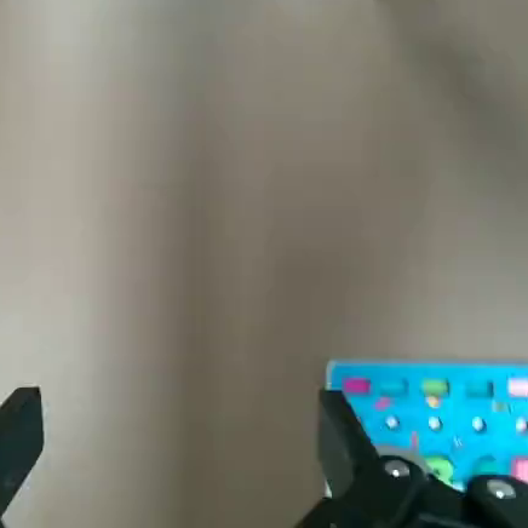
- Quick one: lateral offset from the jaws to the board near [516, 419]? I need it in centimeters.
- 28.0 cm right, approximately.
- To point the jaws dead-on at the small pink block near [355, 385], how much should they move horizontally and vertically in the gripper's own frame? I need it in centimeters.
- The gripper should go 13.7 cm right and 11.0 cm down.
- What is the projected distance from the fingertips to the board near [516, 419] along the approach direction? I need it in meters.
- Around 0.250 m forward.
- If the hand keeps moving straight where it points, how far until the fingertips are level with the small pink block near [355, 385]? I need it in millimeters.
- 256 mm more.
